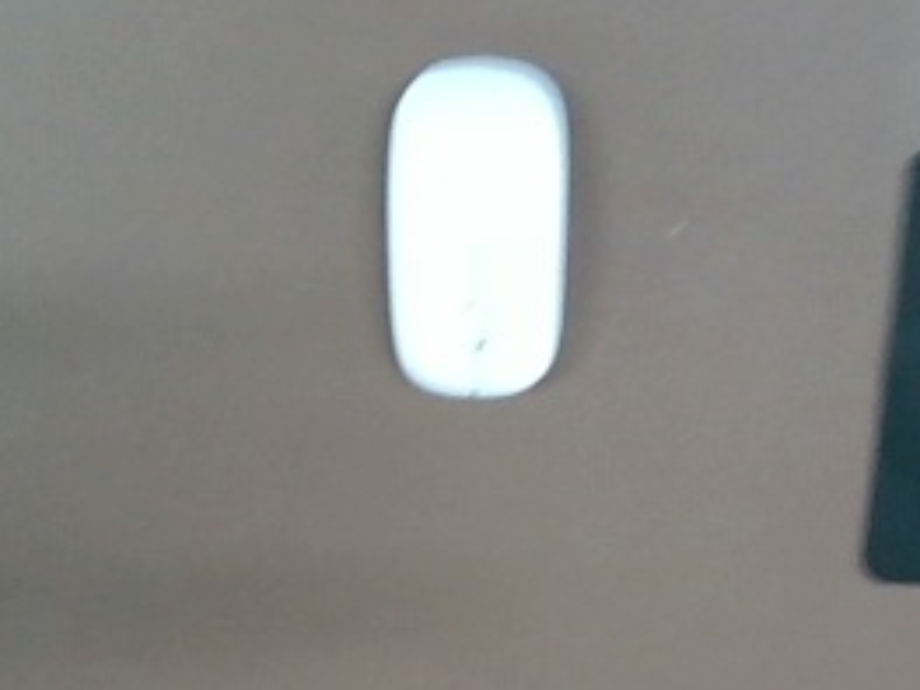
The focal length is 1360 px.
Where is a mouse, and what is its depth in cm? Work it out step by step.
Pixel: (480, 225)
Edges: (475, 57), (475, 397)
Span in pixels = 397 - 57 = 340 px
Real span: about 11.5 cm
Distance = focal length * real span / span in pixels = 1360 * 11.5 / 340 = 46.0 cm
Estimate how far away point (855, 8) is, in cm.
45.7
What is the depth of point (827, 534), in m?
0.513
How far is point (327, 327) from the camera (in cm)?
48.8
